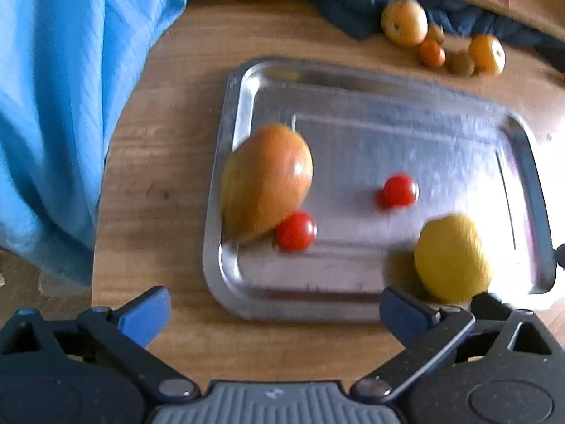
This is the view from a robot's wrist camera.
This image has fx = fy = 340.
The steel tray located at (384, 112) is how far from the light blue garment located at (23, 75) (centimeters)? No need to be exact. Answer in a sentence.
The segment joining the light blue garment located at (23, 75) and the steel tray located at (384, 112) has a length of 28 cm.
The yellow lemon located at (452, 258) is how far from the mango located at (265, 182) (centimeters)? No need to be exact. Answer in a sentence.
The segment joining the mango located at (265, 182) and the yellow lemon located at (452, 258) has a length of 12 cm.
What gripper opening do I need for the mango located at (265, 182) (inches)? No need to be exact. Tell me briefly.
The mango located at (265, 182) has a width of 3 in.
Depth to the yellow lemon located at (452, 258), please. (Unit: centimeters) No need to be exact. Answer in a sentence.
The estimated depth of the yellow lemon located at (452, 258) from the camera is 18 cm.
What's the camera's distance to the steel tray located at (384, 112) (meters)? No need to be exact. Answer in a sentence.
The distance from the camera to the steel tray located at (384, 112) is 0.27 m.
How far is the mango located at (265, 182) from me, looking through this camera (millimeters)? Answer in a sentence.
Relative to the camera, the mango located at (265, 182) sits at a depth of 185 mm.
